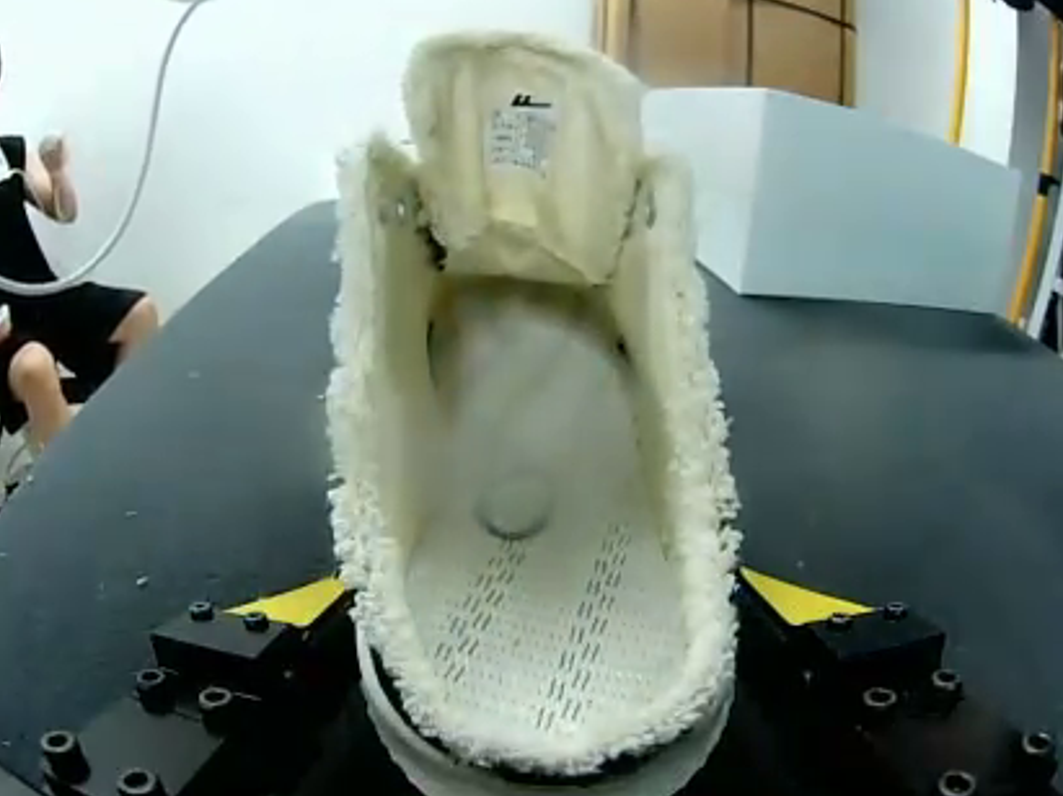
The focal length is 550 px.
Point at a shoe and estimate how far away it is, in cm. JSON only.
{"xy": [559, 678], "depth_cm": 8.7}
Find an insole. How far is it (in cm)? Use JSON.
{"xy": [547, 621], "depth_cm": 10.2}
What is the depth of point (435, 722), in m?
0.062
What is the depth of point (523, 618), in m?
0.103
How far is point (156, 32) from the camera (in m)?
1.041
